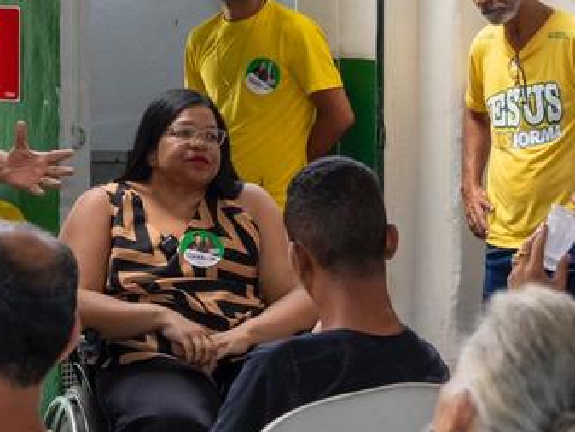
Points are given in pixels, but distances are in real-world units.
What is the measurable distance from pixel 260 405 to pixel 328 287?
0.40 m

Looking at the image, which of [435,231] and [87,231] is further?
[435,231]

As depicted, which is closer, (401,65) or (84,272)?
(84,272)

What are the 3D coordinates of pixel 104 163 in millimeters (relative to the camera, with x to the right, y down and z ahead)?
(-907, -264, 10987)

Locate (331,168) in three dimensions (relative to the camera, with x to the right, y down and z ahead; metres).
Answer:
(0.09, -0.09, 4.33)

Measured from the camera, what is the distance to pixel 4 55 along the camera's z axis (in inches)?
290

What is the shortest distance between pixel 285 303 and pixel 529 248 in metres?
0.68

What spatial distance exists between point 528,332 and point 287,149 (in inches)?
187

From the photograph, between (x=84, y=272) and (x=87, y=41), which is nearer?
(x=84, y=272)

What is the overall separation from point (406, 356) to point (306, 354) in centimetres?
22

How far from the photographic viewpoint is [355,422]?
150 inches

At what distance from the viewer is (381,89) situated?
801cm

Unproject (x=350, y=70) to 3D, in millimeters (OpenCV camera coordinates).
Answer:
(227, -526, 8102)

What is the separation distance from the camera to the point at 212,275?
5471 millimetres

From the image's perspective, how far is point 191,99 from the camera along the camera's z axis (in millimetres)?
5531

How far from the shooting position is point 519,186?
7.04 meters

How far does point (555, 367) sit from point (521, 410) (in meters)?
0.07

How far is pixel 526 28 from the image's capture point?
7.14 meters

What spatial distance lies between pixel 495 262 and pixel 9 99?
1.70 meters

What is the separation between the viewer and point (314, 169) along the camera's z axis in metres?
4.37

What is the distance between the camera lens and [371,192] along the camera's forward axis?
427 centimetres
